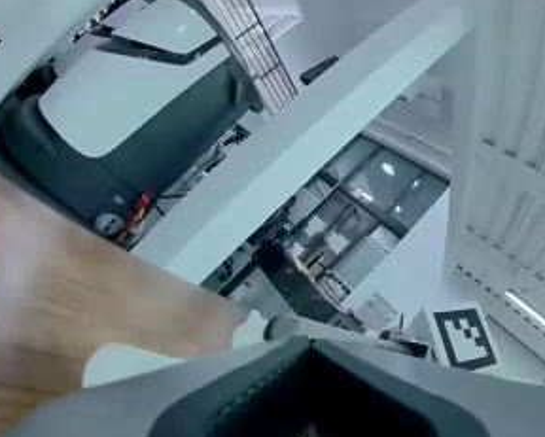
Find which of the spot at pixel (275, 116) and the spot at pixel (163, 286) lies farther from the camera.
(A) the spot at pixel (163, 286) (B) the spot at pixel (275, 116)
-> B
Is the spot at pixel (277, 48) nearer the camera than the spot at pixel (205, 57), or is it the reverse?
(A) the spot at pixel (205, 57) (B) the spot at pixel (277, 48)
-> A
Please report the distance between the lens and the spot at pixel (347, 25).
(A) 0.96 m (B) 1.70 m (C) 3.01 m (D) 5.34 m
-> D
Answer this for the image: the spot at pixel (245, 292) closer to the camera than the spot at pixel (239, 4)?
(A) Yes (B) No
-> A
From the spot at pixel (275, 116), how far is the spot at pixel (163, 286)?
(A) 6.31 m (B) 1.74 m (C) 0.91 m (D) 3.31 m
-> C
